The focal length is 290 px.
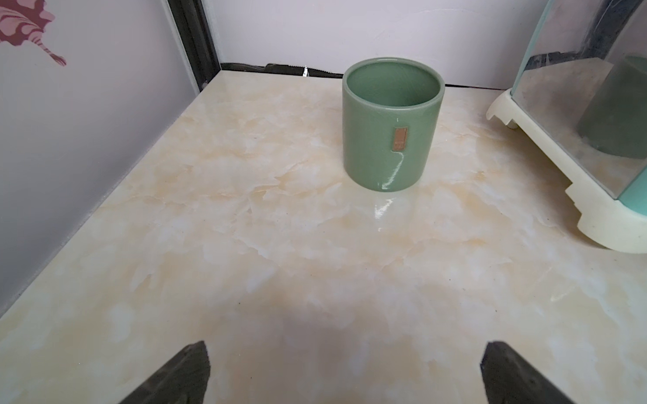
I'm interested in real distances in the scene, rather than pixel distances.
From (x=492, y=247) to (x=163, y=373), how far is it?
216 millimetres

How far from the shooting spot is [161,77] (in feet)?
1.27

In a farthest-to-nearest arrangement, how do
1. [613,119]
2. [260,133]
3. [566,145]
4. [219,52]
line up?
1. [219,52]
2. [260,133]
3. [566,145]
4. [613,119]

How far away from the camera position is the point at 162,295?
20.5 cm

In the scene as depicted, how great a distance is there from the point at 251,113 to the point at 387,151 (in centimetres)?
18.6

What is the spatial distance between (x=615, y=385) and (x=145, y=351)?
0.27 meters

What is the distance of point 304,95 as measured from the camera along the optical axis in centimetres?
36.6

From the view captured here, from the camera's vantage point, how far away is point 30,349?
0.19 meters

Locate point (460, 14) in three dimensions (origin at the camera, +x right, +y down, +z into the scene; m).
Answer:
(0.173, -0.221, 0.352)

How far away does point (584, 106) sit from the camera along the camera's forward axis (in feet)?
0.66

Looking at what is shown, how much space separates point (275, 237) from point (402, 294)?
0.334ft

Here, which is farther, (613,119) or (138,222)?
(138,222)

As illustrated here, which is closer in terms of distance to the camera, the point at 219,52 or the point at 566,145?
the point at 566,145

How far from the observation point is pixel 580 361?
164 mm

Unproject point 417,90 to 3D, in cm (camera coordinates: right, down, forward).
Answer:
(8.2, -9.0, 24.6)

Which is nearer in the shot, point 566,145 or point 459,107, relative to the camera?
point 566,145

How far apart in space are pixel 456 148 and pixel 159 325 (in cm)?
28.4

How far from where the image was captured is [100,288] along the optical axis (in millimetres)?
211

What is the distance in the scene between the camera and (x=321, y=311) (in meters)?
0.19

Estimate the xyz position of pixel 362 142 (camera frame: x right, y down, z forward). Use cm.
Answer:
(3.2, -4.5, 23.0)

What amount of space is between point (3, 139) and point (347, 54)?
36.5 cm

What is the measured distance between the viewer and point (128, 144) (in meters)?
0.35

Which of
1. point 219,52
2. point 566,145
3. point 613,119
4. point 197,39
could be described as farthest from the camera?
point 219,52
